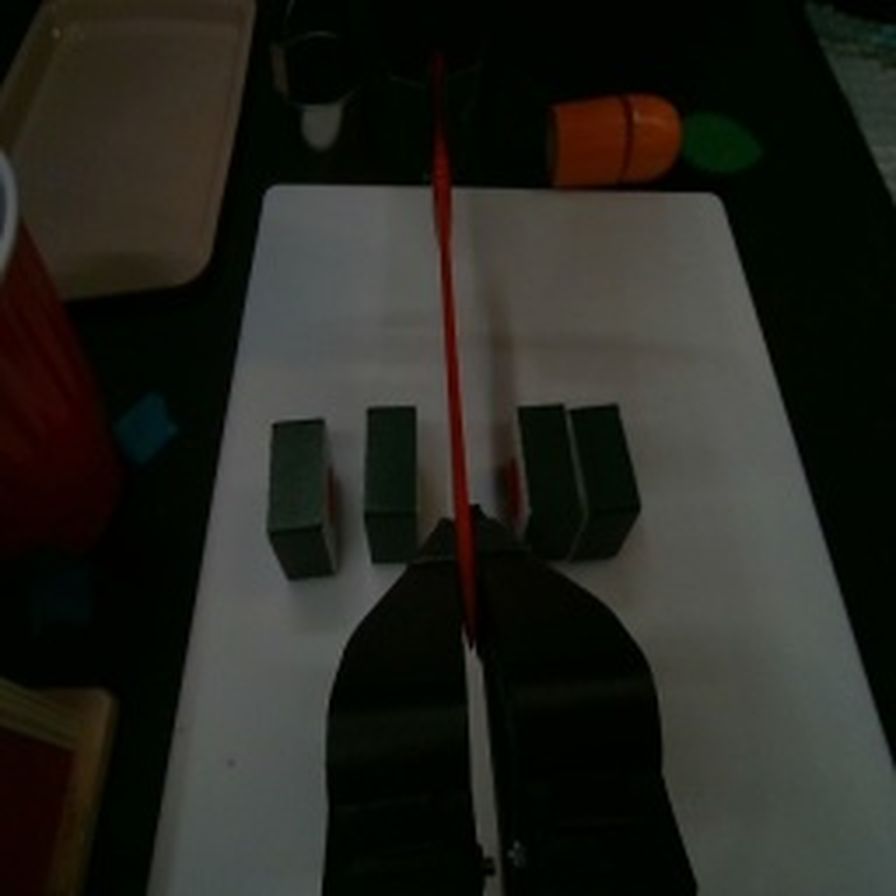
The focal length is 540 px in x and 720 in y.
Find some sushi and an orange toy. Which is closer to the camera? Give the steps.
Sushi: at (393, 484), depth ≈ 20.1 cm
Orange toy: at (614, 134), depth ≈ 30.8 cm
Depths: 20.1 < 30.8
Closer to the camera: sushi
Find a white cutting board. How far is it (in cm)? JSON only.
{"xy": [488, 334], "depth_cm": 28.0}
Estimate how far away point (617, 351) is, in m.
0.279
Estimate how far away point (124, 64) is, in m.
0.359
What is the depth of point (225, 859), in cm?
18.5
